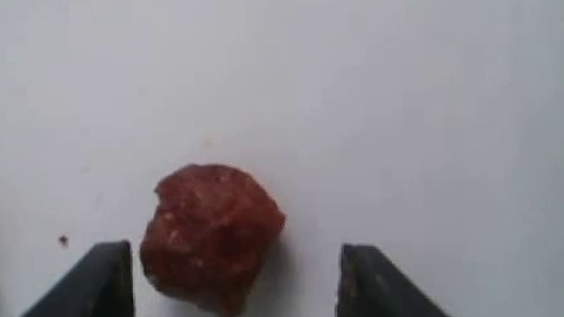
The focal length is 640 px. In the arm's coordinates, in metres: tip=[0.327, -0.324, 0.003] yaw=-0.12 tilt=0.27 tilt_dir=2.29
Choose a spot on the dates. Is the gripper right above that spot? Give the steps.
Dates: pixel (209, 236)
Where the gripper would land: (242, 290)
Offset right in the picture: about -0.006 m
Offset up in the picture: about 0.010 m
Picture right, in the arm's axes = (cos(yaw), sin(yaw)) = (cos(-0.12), sin(-0.12)) = (0.993, -0.120)
Picture up, in the arm's axes = (-sin(yaw), cos(yaw)) = (0.120, 0.993)
Move = offset right * picture right + offset up * picture up = -0.006 * (0.993, -0.120) + 0.010 * (0.120, 0.993) = (-0.005, 0.011) m
Goal = tip + move = (0.327, -0.324) + (-0.005, 0.011) = (0.322, -0.313) m
Length of the move = sqrt((-0.005)^2 + 0.011^2) = 0.012 m
Lined up (within 0.02 m)? 0.012 < 0.02, so yes
